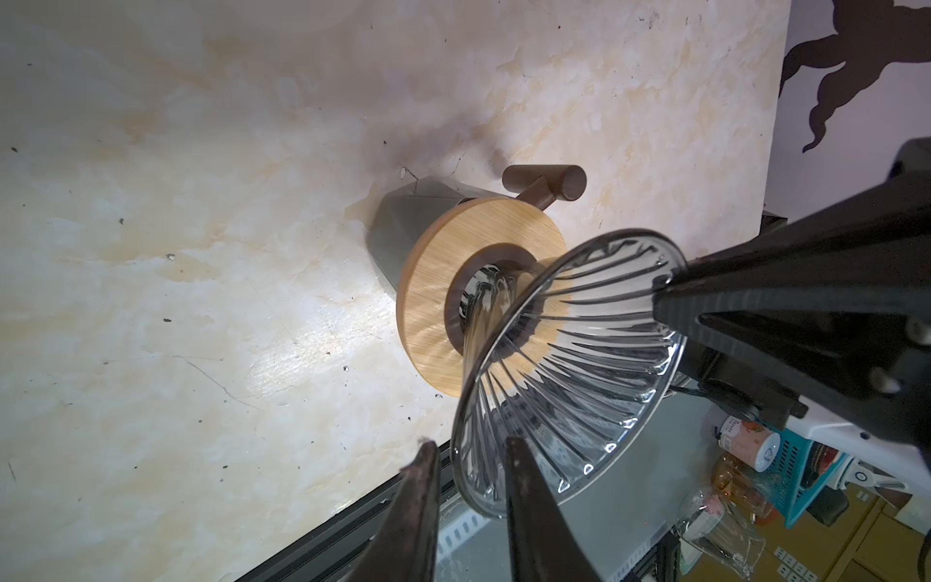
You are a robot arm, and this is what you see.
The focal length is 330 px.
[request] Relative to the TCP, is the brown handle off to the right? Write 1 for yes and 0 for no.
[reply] 1
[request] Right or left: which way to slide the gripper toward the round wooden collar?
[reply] Right
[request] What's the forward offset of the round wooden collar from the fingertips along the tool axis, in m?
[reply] 0.089 meters
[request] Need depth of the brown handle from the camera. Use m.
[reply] 0.196 meters
